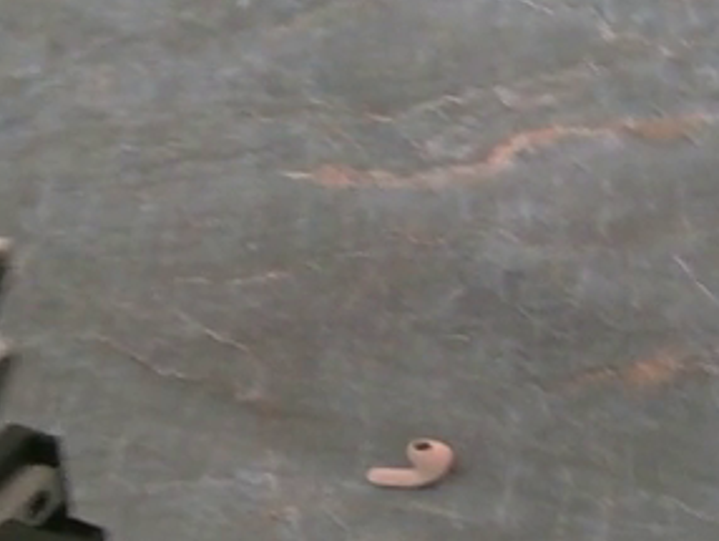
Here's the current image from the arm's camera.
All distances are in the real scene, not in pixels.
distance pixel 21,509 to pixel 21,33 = 440 millimetres
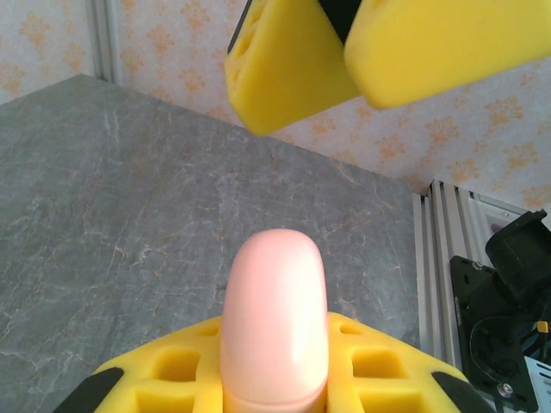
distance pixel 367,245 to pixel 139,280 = 303 millimetres
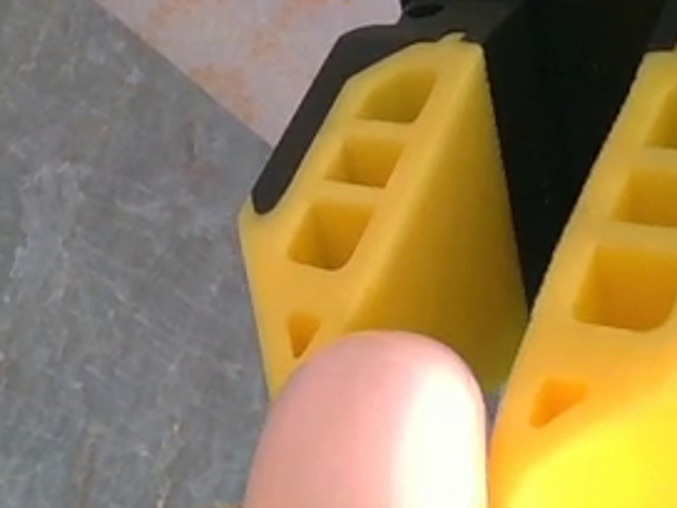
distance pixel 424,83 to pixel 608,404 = 60 millimetres
